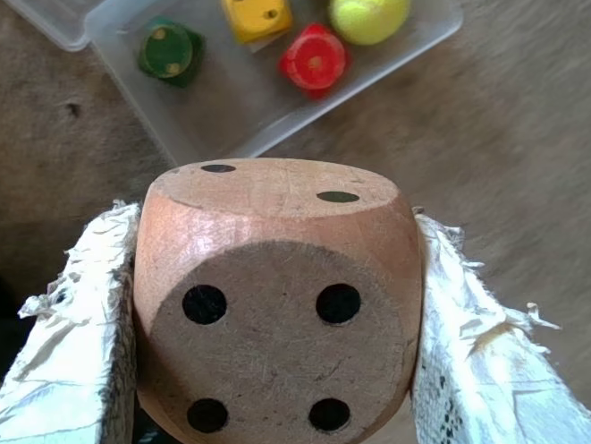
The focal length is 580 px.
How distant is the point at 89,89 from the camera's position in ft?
1.863

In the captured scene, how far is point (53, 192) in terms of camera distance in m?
0.589

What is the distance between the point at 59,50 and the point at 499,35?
0.425m

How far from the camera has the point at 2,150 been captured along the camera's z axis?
576 millimetres

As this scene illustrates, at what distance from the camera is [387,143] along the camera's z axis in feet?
1.948

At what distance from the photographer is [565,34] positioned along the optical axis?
58.0 centimetres

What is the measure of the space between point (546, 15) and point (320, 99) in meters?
0.221

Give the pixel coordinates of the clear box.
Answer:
(232, 104)

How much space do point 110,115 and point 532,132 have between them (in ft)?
1.374

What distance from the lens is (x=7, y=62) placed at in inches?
21.96

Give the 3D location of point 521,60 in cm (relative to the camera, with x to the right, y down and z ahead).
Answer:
(20.9, -15.1, 58.3)

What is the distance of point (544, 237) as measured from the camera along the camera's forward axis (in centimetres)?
62.3

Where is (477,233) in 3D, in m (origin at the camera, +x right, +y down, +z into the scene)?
(0.182, 0.013, 0.618)

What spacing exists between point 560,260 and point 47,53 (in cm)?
56.5

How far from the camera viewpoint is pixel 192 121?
1.894 feet

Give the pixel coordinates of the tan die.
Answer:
(274,310)

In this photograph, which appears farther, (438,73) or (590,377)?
(590,377)

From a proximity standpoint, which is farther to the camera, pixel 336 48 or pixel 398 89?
pixel 398 89

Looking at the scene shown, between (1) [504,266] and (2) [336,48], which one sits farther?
(1) [504,266]
